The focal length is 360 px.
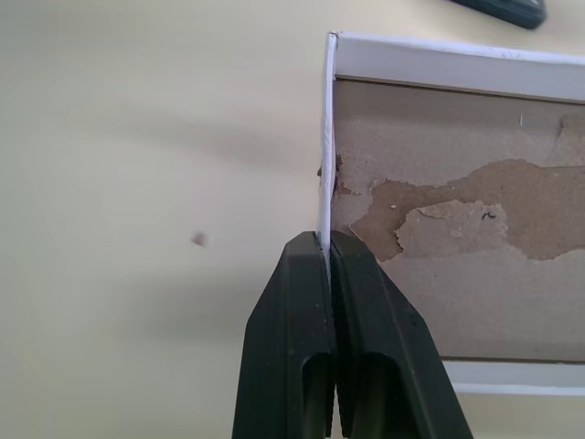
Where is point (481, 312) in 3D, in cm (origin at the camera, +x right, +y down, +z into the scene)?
(6.0, 2.9, 11.2)

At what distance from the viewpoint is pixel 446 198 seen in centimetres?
11.8

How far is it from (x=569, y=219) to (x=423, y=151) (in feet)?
0.18

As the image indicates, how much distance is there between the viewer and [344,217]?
11.1 centimetres

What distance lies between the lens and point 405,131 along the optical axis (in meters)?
0.12

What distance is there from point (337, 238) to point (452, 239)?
0.05m

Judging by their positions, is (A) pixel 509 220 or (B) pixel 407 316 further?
(A) pixel 509 220

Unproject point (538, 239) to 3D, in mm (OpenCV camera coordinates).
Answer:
(83, 7, 119)

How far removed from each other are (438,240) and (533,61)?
66mm

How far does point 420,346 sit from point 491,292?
0.07 metres

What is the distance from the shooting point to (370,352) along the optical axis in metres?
0.06

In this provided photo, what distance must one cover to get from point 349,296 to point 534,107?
4.42 inches

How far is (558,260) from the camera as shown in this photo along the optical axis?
11.8 centimetres

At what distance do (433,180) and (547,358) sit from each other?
66 millimetres

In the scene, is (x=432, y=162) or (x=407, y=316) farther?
(x=432, y=162)

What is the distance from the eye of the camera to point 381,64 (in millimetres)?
116

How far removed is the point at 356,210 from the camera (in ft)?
0.37

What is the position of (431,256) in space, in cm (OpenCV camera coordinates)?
(4.5, 1.2, 11.3)

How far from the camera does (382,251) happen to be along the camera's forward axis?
4.36 inches

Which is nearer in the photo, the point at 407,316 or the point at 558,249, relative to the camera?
the point at 407,316

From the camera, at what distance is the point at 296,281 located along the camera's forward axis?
0.232ft
